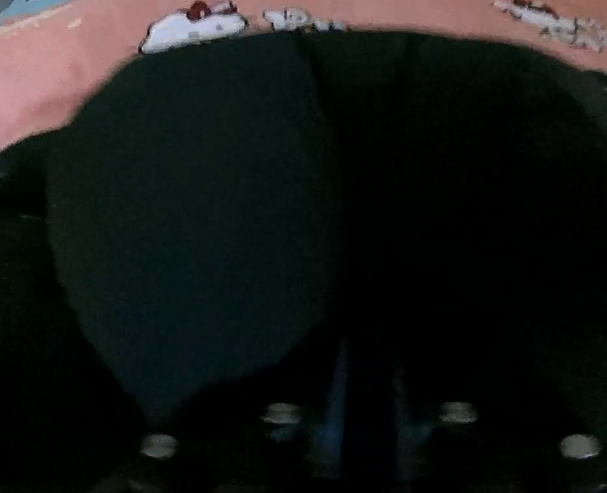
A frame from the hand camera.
From where this photo was taken, how far away is pixel (x=101, y=15)? Give it in centimetres. Answer: 48.7 cm
Identify whichever of pixel (x=596, y=6) and pixel (x=87, y=35) lies farther from the camera. Answer: pixel (x=596, y=6)
Is pixel (x=565, y=476) nearer to the camera than pixel (x=348, y=2), or the other way round? Answer: pixel (x=565, y=476)
depth from camera for pixel (x=500, y=18)
Give it in centimetres. Answer: 47.0 cm
